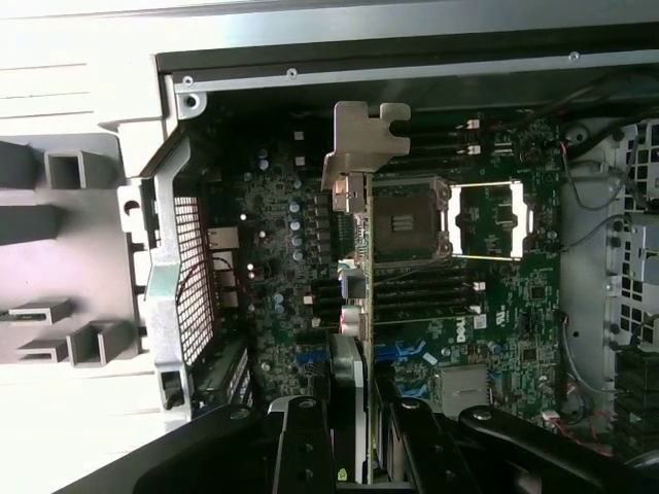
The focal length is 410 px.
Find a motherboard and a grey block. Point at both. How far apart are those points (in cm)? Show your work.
Motherboard: at (458, 241), depth: about 34.5 cm
Grey block: at (39, 350), depth: about 35.1 cm
Gap in the image plane: about 37.6 cm
Depth gap = 35.1 - 34.5 = 0.6 cm
Total distance = sqrt(gap in the image plane^2 + depth gap^2) = sqrt(37.6^2 + 0.6^2) = 37.6 cm
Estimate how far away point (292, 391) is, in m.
0.37
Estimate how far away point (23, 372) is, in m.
0.38
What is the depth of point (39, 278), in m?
0.37
